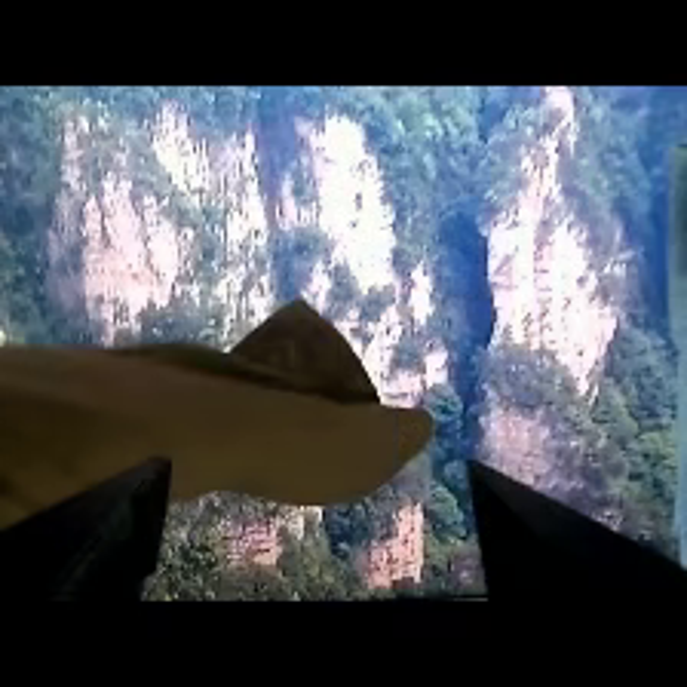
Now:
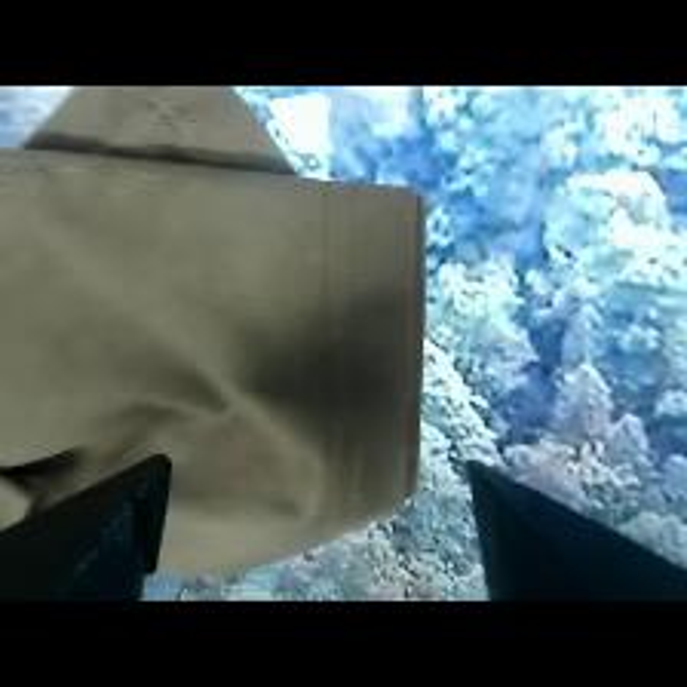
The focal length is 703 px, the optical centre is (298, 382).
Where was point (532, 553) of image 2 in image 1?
on the gripper
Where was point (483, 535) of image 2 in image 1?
on the gripper
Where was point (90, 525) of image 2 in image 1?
on the gripper
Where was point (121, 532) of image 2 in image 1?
on the gripper
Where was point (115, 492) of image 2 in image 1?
on the gripper
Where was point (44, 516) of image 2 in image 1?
on the gripper
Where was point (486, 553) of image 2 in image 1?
on the gripper
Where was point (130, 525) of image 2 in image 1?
on the gripper
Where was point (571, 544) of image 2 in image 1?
on the gripper
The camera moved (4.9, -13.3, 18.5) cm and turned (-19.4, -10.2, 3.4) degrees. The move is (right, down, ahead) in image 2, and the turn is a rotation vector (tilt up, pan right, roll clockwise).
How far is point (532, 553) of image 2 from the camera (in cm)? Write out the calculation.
Match in image 1: it moves with the camera, so can't triangulate
Estimated depth ≈ 13.3 cm
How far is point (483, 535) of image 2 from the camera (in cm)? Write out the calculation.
Match in image 1: it moves with the camera, so can't triangulate
Estimated depth ≈ 15.9 cm
